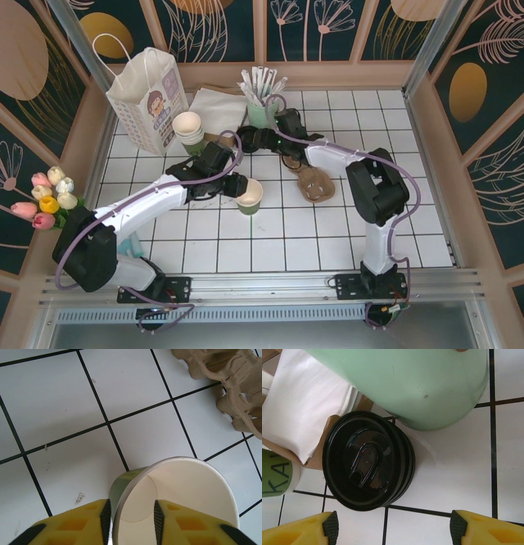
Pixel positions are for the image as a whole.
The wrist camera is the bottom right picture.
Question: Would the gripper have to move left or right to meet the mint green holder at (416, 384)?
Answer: right

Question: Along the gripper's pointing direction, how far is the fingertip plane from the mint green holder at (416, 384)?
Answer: approx. 0.052m

